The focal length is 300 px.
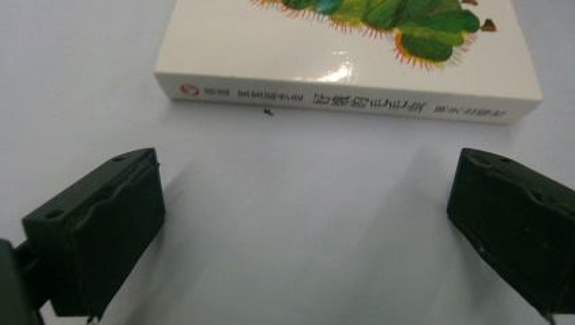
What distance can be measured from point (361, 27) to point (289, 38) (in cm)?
2.7

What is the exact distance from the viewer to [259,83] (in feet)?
0.325

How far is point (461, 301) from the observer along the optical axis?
0.086m

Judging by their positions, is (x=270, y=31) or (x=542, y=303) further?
(x=270, y=31)

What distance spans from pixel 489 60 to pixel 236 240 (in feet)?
0.344

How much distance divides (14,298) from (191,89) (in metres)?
0.076

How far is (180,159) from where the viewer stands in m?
0.103

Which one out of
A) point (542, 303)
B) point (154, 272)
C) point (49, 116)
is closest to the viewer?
point (542, 303)

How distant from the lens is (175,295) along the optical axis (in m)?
0.086

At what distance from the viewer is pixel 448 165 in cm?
10.3

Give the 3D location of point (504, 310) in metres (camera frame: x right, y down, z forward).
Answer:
(0.064, 0.043, 0.086)

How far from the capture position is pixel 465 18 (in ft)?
0.357

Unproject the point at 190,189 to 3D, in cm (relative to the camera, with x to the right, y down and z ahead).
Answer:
(-3.3, 0.9, 9.9)

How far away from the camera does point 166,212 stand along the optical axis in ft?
0.314

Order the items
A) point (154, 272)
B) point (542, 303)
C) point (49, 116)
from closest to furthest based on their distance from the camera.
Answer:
point (542, 303)
point (154, 272)
point (49, 116)

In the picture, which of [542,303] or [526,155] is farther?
[526,155]

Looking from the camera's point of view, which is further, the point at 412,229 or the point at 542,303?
the point at 412,229

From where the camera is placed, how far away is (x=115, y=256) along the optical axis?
61 millimetres

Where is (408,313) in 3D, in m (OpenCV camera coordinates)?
(0.035, 0.044, 0.085)

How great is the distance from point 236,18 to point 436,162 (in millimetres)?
89

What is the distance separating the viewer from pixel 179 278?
88mm

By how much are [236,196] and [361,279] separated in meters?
0.047

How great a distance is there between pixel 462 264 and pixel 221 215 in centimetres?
7.7
